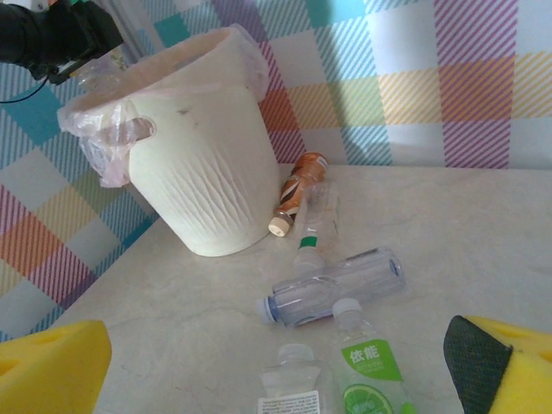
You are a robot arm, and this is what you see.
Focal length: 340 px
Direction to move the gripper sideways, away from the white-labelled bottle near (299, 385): left.
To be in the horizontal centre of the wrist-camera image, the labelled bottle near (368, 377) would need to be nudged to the left.
